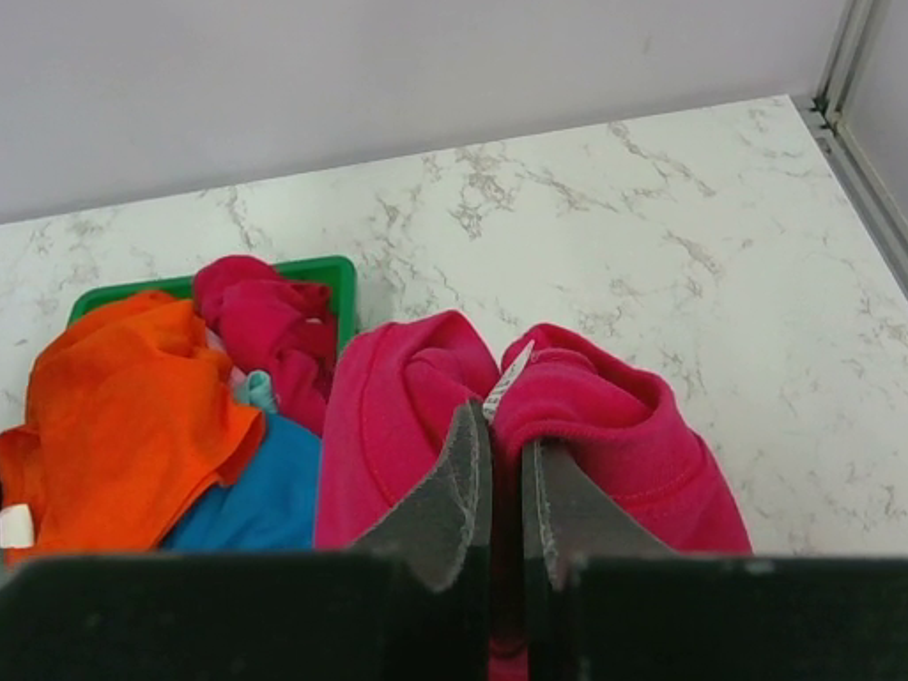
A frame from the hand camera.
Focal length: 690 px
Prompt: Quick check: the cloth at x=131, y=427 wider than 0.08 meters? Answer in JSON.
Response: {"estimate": true}

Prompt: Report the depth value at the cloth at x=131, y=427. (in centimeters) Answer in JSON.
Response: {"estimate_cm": 42.3}

